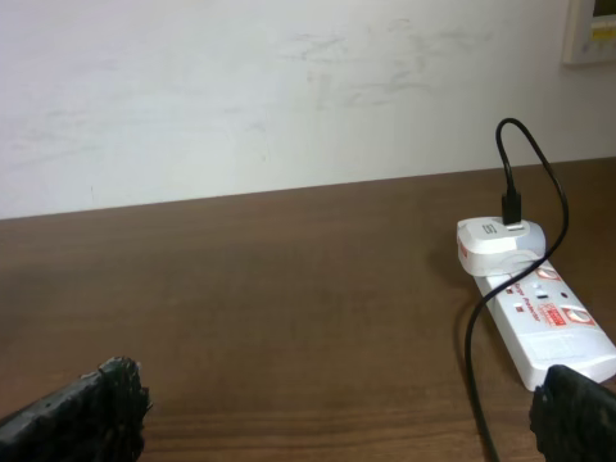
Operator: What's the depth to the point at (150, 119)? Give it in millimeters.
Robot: 591 mm
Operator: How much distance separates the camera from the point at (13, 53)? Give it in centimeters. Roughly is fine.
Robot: 56 cm
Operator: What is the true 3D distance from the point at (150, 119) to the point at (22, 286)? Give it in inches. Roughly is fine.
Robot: 10 in
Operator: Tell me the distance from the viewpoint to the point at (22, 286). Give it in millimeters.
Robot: 495 mm
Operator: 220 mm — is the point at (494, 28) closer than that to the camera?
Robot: No
